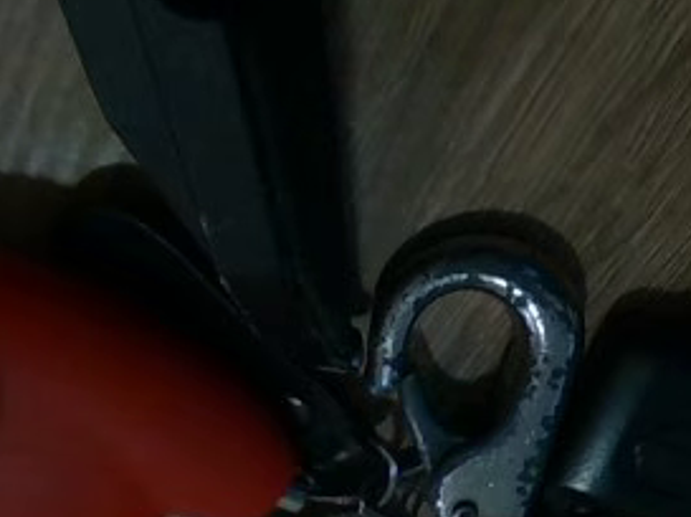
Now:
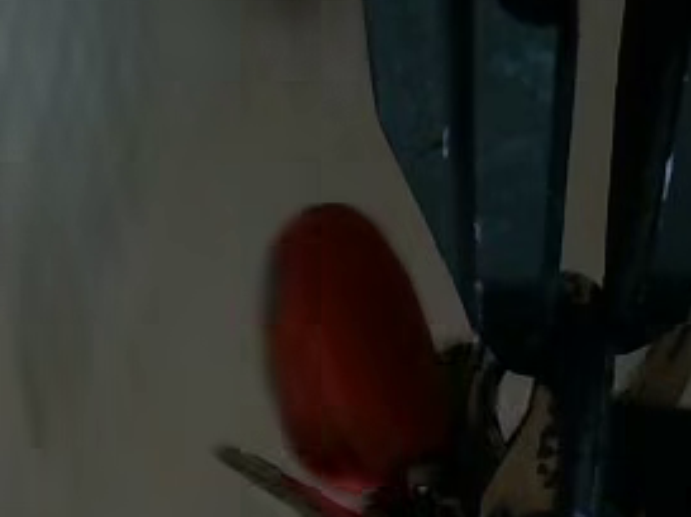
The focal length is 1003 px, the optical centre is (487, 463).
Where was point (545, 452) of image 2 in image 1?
moved
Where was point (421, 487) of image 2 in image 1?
moved
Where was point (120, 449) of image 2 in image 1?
out of view
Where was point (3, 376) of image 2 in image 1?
out of view
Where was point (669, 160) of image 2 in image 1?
on the gripper
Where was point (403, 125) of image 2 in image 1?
on the gripper
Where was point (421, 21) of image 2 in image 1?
on the gripper
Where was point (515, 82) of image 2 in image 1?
on the gripper
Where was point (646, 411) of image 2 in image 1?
on the gripper
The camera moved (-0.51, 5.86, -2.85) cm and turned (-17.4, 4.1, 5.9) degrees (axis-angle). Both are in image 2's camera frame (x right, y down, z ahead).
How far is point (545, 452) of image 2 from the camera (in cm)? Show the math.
Same point in image 1: it moved, so can't triangulate
Estimated depth: about 10.0 cm
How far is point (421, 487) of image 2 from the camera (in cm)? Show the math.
Same point in image 1: it moved, so can't triangulate
Estimated depth: about 10.8 cm
